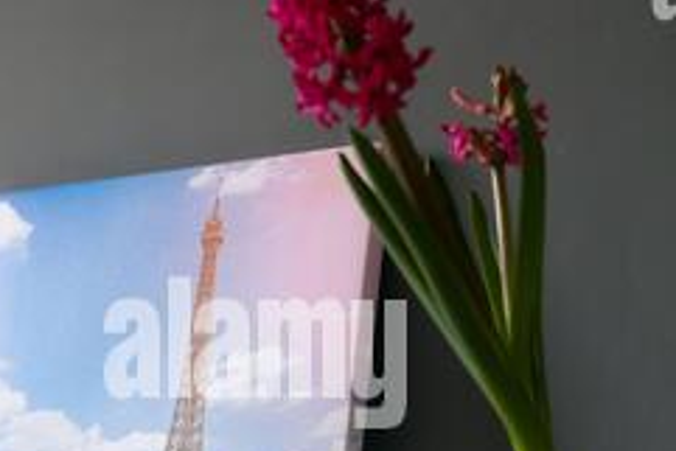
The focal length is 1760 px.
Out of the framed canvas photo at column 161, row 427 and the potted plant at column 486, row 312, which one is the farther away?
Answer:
framed canvas photo
